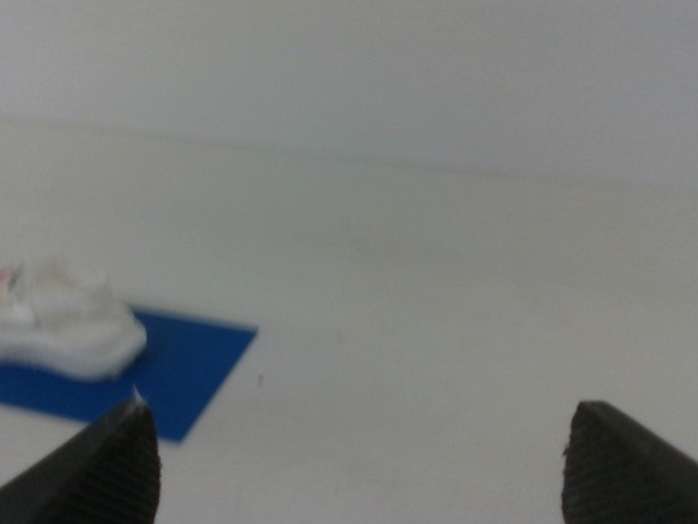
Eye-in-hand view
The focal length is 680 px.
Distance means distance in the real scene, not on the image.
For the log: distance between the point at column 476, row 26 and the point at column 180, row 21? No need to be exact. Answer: 28 centimetres
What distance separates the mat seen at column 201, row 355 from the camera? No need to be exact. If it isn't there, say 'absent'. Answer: 39 centimetres
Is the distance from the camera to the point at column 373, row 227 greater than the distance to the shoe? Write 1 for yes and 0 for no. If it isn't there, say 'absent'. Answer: 1
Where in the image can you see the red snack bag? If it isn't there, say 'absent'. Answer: absent
